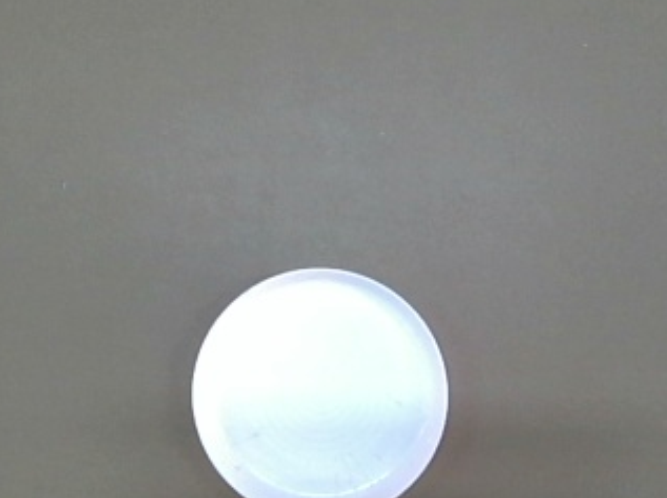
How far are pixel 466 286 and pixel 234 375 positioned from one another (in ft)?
0.598

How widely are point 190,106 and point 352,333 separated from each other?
207mm

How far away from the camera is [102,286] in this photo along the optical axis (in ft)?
2.006

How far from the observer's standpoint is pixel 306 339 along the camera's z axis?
1.950 feet

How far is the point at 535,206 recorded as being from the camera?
602mm

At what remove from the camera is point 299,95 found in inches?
24.04

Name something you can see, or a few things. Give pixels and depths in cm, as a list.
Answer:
- pale pink plate [320,396]: 59.4 cm

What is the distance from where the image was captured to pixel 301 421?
23.41 inches

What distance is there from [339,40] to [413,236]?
6.06 inches

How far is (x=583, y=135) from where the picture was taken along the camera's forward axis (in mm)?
602

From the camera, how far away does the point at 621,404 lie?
0.594m

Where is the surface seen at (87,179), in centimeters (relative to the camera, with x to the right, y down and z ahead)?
(-18.5, -5.2, 61.4)

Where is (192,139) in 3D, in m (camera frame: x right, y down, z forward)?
(-0.105, -0.081, 0.612)

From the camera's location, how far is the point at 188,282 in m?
0.609

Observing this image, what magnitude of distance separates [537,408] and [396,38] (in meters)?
0.292
